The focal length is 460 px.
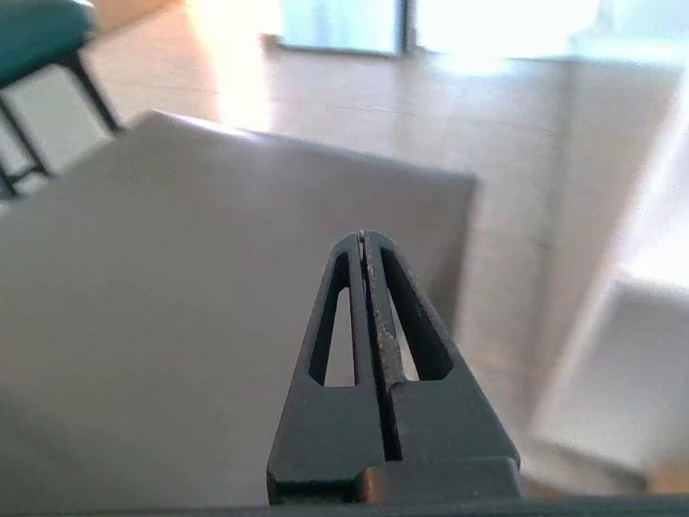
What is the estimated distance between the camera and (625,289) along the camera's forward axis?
468 mm

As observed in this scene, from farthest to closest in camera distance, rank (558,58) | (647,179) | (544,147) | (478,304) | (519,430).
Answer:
(558,58), (544,147), (478,304), (519,430), (647,179)

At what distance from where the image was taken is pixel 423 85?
78.02 inches

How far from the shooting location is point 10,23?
0.775 meters

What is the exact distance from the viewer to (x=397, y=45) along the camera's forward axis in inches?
83.04

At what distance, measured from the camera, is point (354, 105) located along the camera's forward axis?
1.861 meters

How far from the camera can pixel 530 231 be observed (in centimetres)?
123.6

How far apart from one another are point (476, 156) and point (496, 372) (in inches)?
32.75

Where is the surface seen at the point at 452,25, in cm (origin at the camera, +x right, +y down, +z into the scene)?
(47.9, -103.4, 206.8)

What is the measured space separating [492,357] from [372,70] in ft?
5.272

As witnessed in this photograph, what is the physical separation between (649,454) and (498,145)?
111.5 centimetres

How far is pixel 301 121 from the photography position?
178.9 centimetres

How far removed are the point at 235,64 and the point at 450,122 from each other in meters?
1.189

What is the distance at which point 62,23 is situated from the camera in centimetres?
85.4

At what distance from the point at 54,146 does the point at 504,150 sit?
1.415 meters

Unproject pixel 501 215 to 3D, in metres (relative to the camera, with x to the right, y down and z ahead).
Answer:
(0.433, -0.120, 1.296)

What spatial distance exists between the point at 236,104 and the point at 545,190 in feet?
4.162

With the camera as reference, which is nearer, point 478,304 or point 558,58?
point 478,304

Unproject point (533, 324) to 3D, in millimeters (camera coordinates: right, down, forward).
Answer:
(409, 144, 1015)

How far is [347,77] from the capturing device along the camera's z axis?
2083 mm

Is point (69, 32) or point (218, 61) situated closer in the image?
point (69, 32)

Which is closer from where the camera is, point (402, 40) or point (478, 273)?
point (478, 273)

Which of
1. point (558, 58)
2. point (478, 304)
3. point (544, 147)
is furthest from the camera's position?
point (558, 58)
